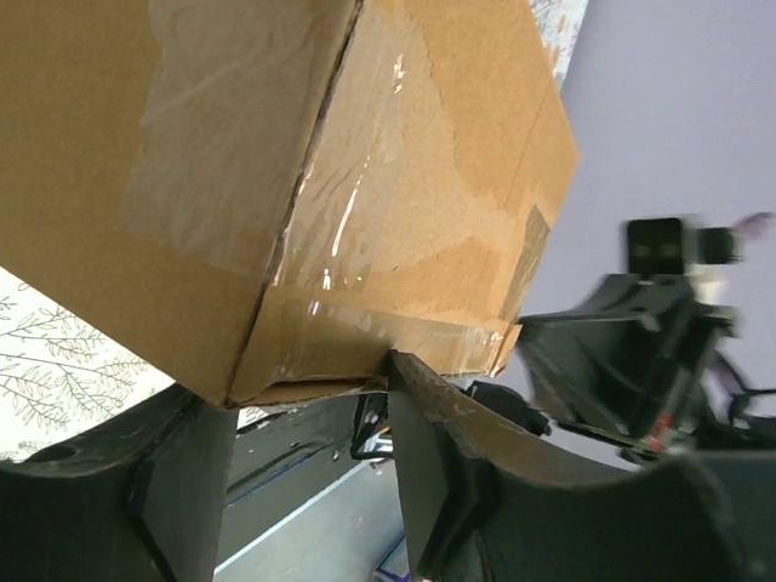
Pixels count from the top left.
Operator: Estimate the straight-line distance from the gripper tips to the box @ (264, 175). (Unit: centimeters) Digits only.
Robot: 7
